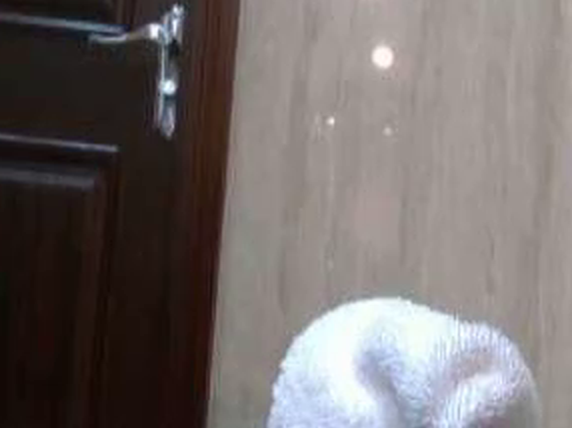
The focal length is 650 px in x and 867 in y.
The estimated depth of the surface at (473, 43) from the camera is 856 mm.
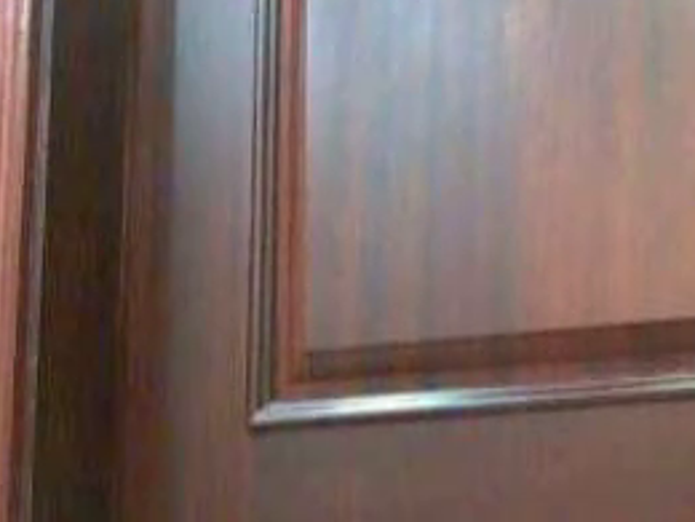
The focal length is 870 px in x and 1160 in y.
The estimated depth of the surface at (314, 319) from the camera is 739 mm.
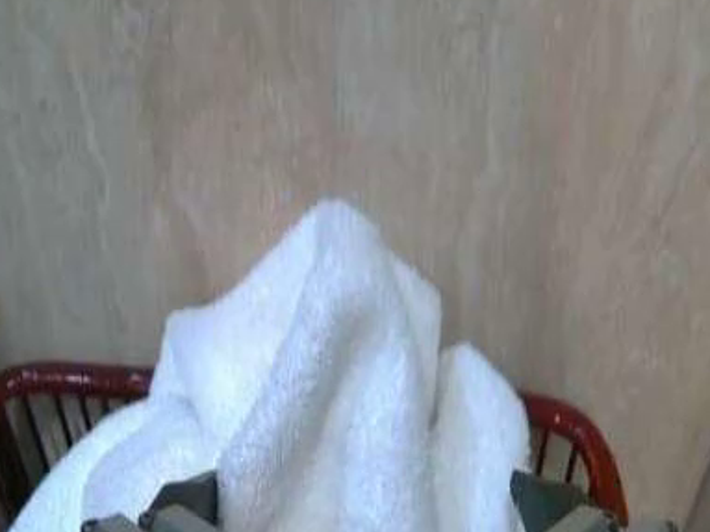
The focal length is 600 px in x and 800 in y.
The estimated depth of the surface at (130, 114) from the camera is 325 mm.
